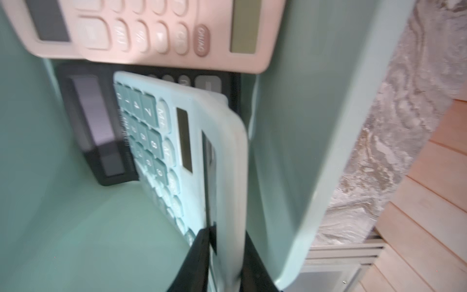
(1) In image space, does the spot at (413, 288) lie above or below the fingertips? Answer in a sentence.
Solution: The spot at (413, 288) appears below the fingertips in the 2D image.
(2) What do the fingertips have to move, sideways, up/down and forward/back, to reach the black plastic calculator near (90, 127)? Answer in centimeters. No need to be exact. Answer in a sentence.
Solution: Using the gripper's own axes, the move from the fingertips to the black plastic calculator near (90, 127) is 12 cm to the left, 3 cm up and 8 cm forward.
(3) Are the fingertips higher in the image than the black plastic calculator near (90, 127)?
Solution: No.
